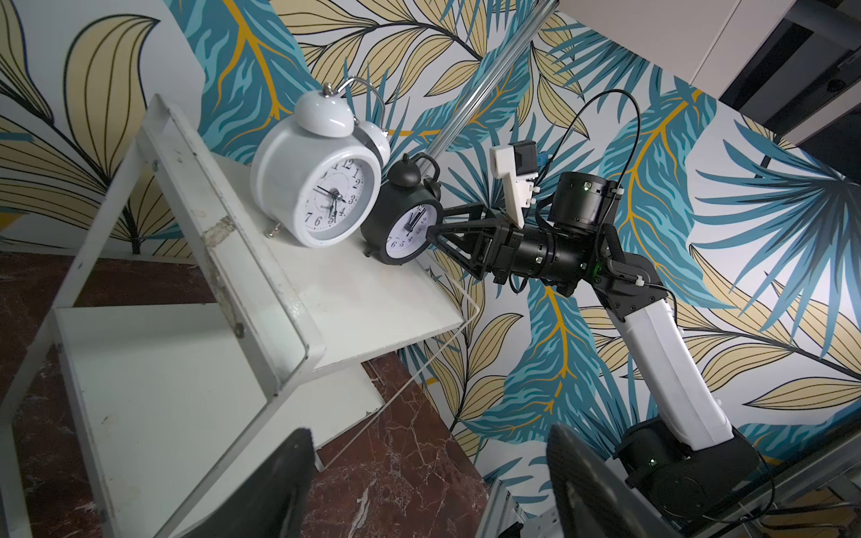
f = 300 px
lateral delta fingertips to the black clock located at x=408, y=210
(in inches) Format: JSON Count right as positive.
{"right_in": -0.9}
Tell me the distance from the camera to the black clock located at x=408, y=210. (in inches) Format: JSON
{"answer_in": 12.0}
